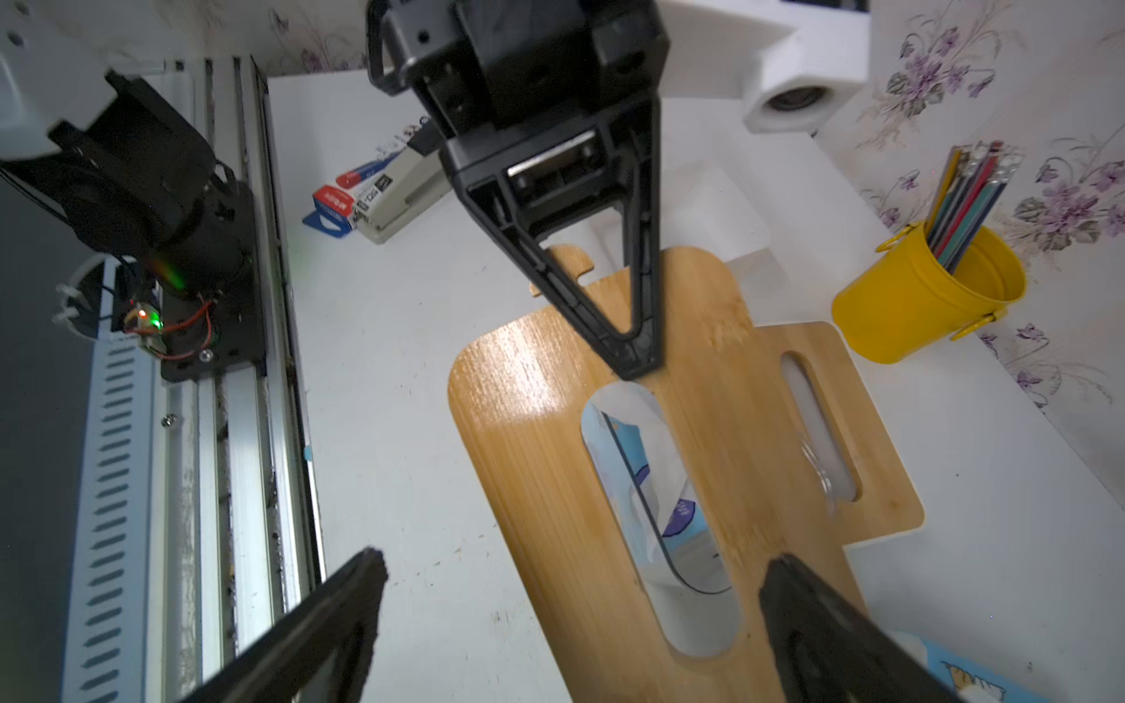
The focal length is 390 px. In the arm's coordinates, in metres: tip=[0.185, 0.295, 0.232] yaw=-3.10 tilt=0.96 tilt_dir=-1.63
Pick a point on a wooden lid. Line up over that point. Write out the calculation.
Wooden lid: pixel (548, 463)
Where the gripper would land: (548, 573)
Error right in the image ≈ -0.002 m
Error up in the image ≈ 0.031 m
Image right, in the arm's axes = (cos(yaw), sin(yaw)) = (cos(-3.10), sin(-3.10)) = (-0.999, -0.042)
Image up, in the arm's axes = (-sin(yaw), cos(yaw)) = (0.042, -0.999)
Move = error right · image right + error up · image up = -0.002 · (-0.999, -0.042) + 0.031 · (0.042, -0.999) = (0.003, -0.031) m
Goal = tip + move = (0.185, 0.295) + (0.003, -0.031) = (0.188, 0.264) m
Distance to move = √(0.003² + (-0.031)²) = 0.031 m
Lined up before moving (within 0.02 m)? 0.031 ≥ 0.02, so no
